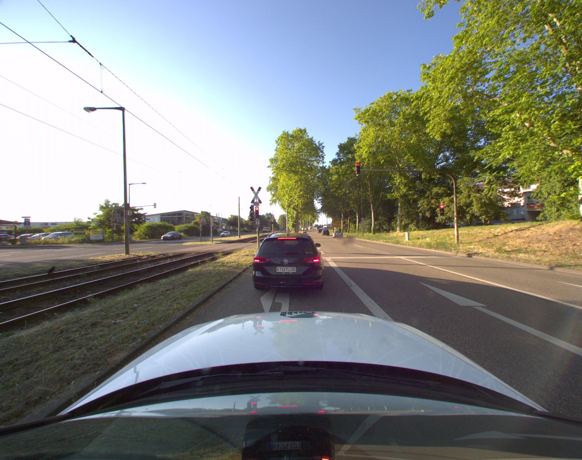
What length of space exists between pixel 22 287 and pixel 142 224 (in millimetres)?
41550

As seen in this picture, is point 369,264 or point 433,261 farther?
point 433,261

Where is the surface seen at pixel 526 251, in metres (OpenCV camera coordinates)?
(11.22, 1.08, 10.57)

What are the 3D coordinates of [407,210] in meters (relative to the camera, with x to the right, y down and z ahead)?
(18.01, -2.92, 34.83)

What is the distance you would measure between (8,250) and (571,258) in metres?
45.6

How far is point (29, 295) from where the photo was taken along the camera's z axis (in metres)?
5.72

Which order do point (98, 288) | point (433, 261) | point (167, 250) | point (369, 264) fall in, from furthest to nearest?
point (167, 250) → point (433, 261) → point (369, 264) → point (98, 288)

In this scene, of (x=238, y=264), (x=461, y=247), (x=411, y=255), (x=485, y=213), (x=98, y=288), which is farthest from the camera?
(x=485, y=213)

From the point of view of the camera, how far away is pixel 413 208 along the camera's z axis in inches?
1309

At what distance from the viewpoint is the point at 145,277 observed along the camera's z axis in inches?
306

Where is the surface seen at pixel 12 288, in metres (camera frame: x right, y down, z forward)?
(-9.04, 1.87, 6.97)

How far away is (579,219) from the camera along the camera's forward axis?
11.1m

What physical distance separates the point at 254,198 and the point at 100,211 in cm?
3806

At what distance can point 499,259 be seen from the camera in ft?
32.6

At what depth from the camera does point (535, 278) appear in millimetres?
6424

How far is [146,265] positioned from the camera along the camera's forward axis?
10.7 m

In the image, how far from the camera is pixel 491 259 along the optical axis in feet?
33.8

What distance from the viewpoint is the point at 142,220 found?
4033 centimetres

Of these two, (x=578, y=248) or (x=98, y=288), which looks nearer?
(x=98, y=288)

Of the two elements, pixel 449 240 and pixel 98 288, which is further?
pixel 449 240

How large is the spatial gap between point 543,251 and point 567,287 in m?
6.95

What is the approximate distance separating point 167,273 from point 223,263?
203 centimetres

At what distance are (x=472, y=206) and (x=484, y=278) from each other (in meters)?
22.8
